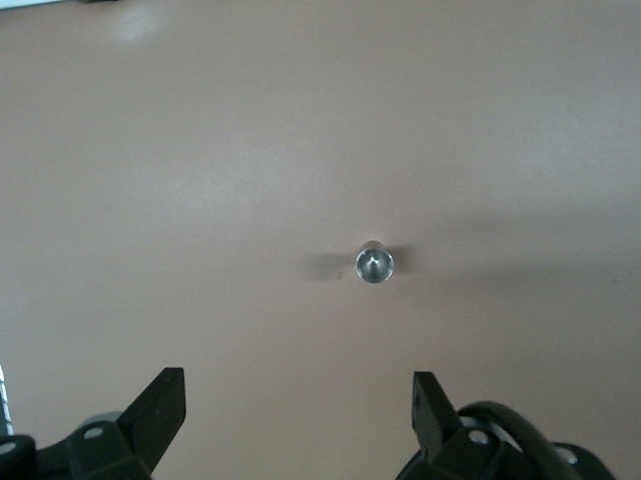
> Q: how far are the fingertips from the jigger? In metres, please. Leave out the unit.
0.357
